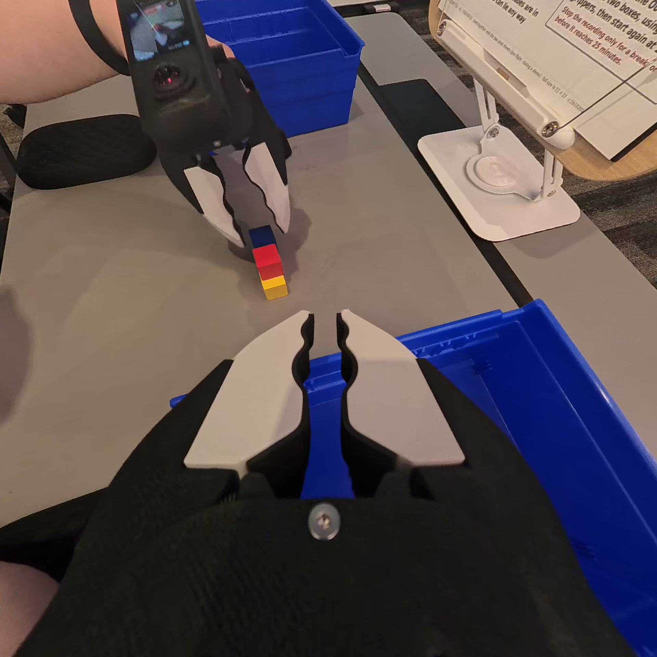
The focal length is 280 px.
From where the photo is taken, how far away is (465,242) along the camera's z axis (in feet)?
1.201

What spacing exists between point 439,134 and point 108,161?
0.503 meters

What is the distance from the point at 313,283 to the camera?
33.6 centimetres

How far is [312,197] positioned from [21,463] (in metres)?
0.427

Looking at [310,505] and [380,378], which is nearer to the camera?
[310,505]

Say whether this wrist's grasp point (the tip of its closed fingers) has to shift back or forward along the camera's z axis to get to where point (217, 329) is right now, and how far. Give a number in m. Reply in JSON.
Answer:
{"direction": "forward", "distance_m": 0.164}

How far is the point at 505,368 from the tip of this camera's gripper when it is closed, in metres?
0.202

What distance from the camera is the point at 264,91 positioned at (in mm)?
370

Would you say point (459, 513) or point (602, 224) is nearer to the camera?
point (459, 513)

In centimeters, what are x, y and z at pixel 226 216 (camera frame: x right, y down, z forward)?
(-10.0, -10.9, 26.8)

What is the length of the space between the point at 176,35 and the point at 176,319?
0.785 ft

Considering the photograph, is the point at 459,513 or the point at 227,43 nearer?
the point at 459,513

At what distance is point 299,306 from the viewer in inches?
12.75

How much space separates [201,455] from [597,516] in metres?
0.290

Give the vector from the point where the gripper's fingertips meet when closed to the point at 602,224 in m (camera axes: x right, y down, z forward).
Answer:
(1.344, -0.503, 1.206)

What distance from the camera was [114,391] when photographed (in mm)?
280

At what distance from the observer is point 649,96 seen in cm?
20.0

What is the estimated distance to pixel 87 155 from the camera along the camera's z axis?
0.391m

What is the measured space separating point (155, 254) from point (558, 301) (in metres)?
0.501

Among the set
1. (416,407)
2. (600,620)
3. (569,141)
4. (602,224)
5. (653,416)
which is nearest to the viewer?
(600,620)

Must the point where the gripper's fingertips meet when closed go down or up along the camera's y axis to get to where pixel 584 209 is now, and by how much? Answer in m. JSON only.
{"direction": "up", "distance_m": 0.594}

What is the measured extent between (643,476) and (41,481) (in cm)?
46.1

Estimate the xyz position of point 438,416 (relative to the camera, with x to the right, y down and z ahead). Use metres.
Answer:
(0.030, 0.024, 0.075)

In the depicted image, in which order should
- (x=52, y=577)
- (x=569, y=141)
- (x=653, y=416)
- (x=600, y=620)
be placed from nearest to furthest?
(x=600, y=620)
(x=52, y=577)
(x=569, y=141)
(x=653, y=416)

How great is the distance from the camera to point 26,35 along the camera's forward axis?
9.13 inches

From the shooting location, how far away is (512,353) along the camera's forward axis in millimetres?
242

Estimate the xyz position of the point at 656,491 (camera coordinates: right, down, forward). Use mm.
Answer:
(200, 99, 168)
